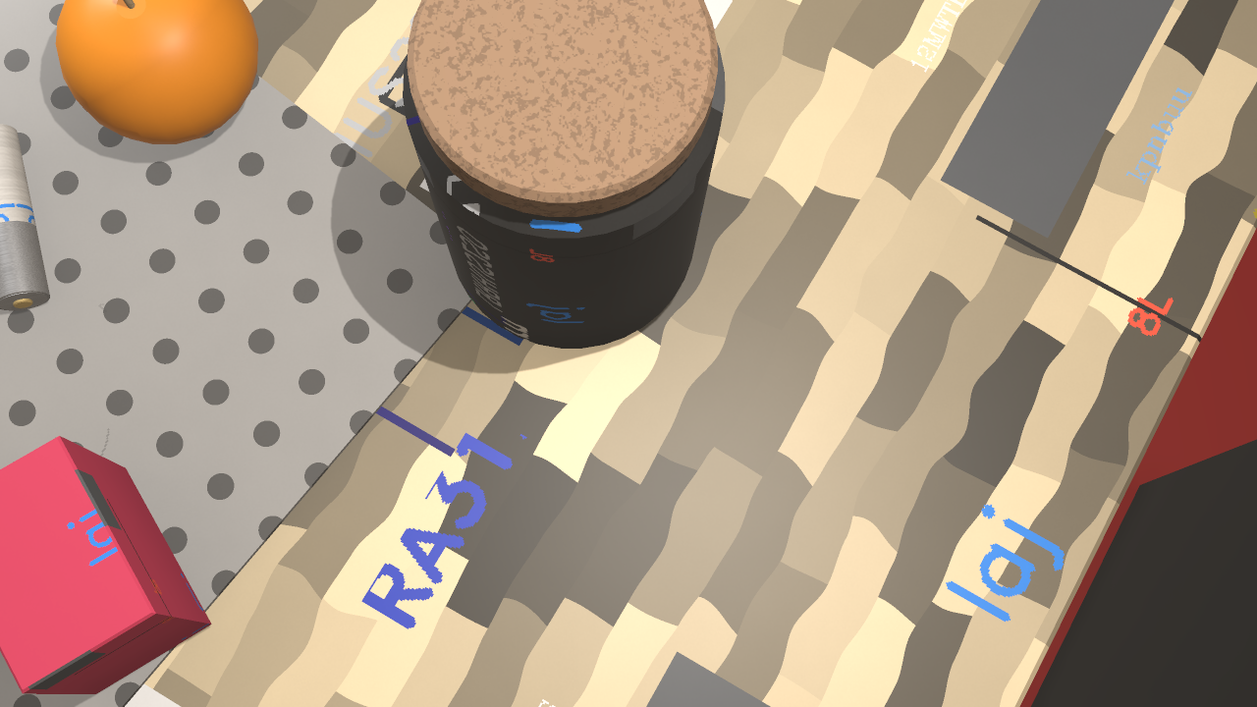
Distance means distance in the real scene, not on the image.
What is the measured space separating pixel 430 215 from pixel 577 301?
0.100 m

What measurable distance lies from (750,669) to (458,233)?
0.598 ft

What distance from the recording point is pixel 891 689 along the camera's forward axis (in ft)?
1.577

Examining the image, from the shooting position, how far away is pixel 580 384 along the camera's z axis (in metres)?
0.504

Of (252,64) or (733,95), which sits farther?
(733,95)

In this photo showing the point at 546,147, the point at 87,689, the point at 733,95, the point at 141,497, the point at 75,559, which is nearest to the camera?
the point at 546,147

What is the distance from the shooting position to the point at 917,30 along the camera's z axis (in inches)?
21.23

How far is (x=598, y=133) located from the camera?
364 millimetres

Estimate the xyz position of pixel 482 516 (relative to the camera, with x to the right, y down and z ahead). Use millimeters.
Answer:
(-51, 57, 492)

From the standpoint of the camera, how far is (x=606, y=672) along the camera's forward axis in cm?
48.0

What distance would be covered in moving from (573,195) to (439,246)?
0.161 m

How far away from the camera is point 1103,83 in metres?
0.536

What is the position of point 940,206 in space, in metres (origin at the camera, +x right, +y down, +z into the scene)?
(0.115, -0.054, 0.523)

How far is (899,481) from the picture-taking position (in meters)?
0.498

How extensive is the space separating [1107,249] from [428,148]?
0.884 ft

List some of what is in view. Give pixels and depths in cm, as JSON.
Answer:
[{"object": "box", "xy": [84, 574], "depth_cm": 41.9}]

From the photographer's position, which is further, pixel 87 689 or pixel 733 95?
pixel 733 95

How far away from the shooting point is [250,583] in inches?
19.08
